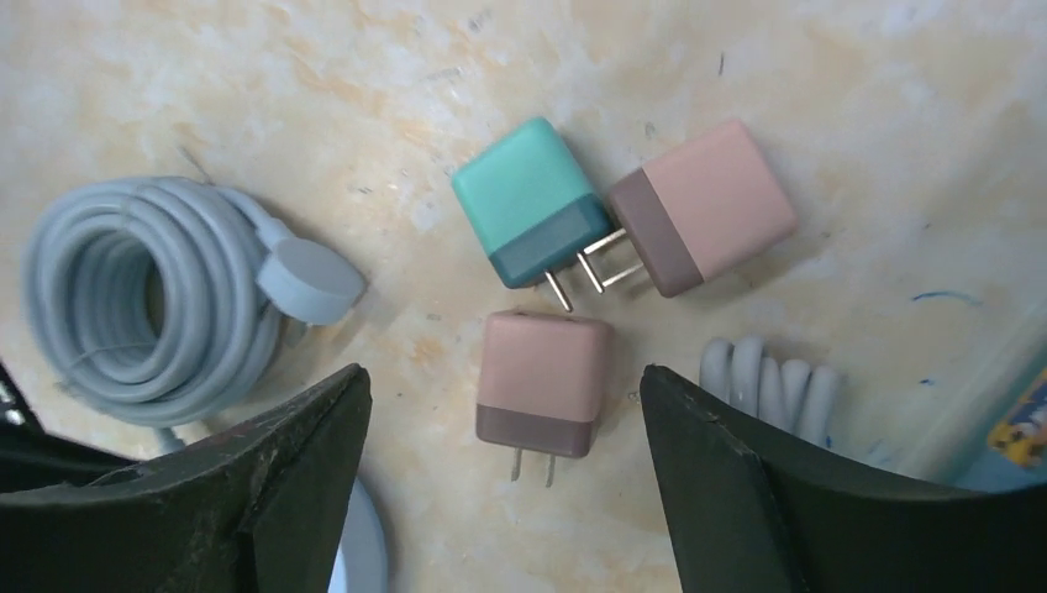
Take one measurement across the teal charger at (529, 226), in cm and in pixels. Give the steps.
Actual size ≈ 4.1 cm
Endpoints: (487, 254), (593, 187)
Size in pixels = √((593 − 487)² + (254 − 187)²) = 125 px
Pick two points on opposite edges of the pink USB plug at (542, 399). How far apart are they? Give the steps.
Actual size ≈ 4.2 cm
Endpoints: (477, 392), (600, 406)
Size in pixels = √((600 − 477)² + (406 − 392)²) = 124 px
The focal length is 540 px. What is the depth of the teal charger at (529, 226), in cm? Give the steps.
Distance from the camera = focal length × actual size / size in pixels = 540 × 4.1 / 125 = 17.7 cm
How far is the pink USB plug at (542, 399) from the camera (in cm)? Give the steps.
Distance from the camera = focal length × actual size / size in pixels = 540 × 4.2 / 124 = 18.3 cm
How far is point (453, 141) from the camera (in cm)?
20.9
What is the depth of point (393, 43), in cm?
21.3
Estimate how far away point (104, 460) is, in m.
0.18
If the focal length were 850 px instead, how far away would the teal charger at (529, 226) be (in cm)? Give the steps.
Distance from the camera = focal length × actual size / size in pixels = 850 × 4.1 / 125 = 27.9 cm
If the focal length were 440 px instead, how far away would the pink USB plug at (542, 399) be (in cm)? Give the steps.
Distance from the camera = focal length × actual size / size in pixels = 440 × 4.2 / 124 = 14.9 cm
